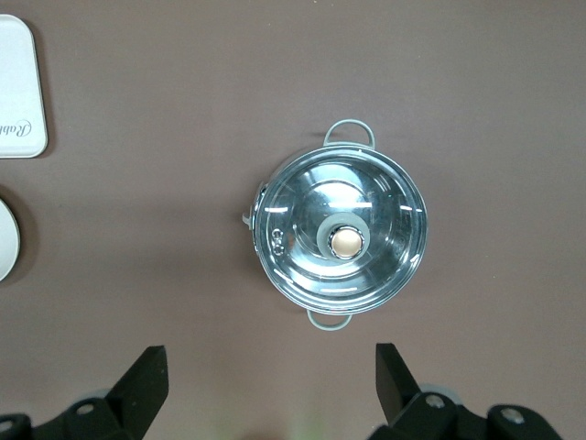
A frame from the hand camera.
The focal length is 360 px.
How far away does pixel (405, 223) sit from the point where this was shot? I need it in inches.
20.2 inches
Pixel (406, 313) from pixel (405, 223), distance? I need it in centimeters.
22.7 centimeters
